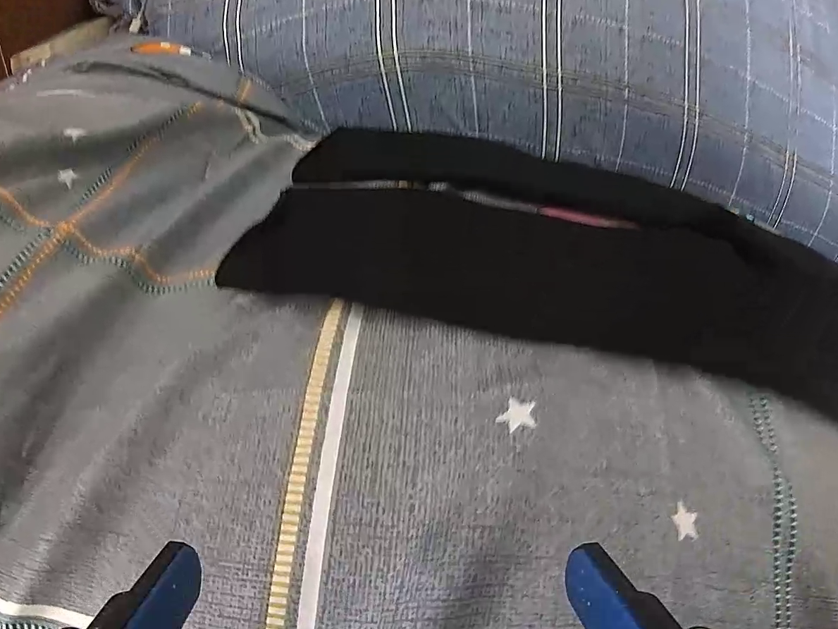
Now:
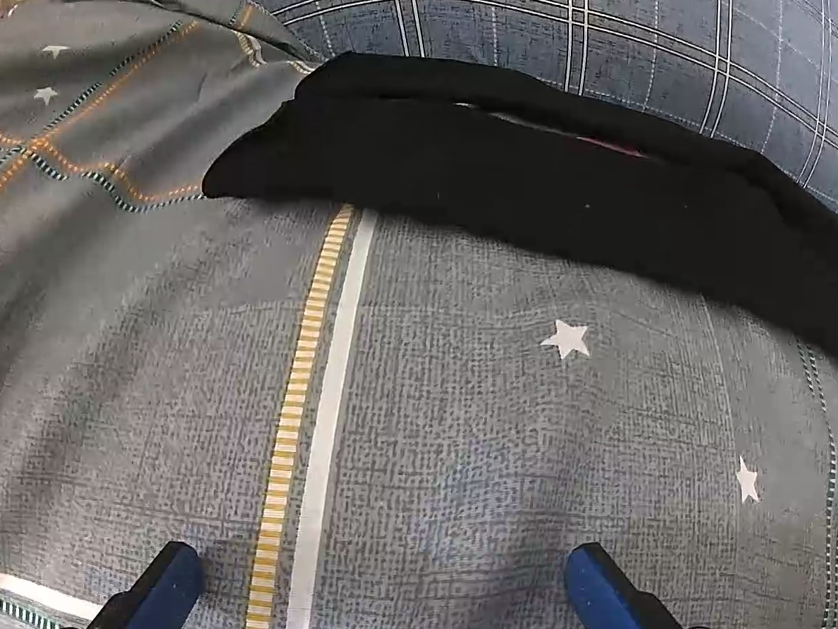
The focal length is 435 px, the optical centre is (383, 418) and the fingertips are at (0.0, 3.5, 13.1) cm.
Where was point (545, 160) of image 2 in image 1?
[512, 244]
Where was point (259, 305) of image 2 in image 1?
[268, 390]
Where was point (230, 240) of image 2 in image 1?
[241, 330]
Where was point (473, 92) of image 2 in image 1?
[454, 171]
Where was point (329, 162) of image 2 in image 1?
[323, 260]
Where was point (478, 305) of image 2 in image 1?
[446, 387]
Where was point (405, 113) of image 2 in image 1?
[389, 204]
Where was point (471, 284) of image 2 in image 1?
[441, 368]
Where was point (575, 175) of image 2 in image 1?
[538, 257]
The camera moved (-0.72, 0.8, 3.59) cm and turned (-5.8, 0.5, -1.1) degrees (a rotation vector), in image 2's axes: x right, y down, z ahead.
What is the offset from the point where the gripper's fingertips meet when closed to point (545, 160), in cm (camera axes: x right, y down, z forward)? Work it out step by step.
Match in image 1: (512, 244)
Lens distortion: too large to triangulate
Depth by eye: about 16.9 cm
Right of the camera: about 7.7 cm
Down from the camera: about -12.2 cm
From the fingertips = (right, down, depth) - fingertips = (7.7, -12.2, 16.9) - (0.0, 3.5, 13.1) = (7.7, -15.7, 3.8) cm
Is that point where the fingertips would close? no
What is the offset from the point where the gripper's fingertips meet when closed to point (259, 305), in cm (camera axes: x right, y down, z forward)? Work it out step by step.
Match in image 1: (268, 390)
Lens distortion: too large to triangulate
Depth by eye: about 14.3 cm
Right of the camera: about -4.3 cm
Down from the camera: about -3.9 cm
From the fingertips = (right, down, depth) - fingertips = (-4.3, -3.9, 14.3) - (0.0, 3.5, 13.1) = (-4.3, -7.4, 1.2) cm
Is that point where the fingertips would close? no
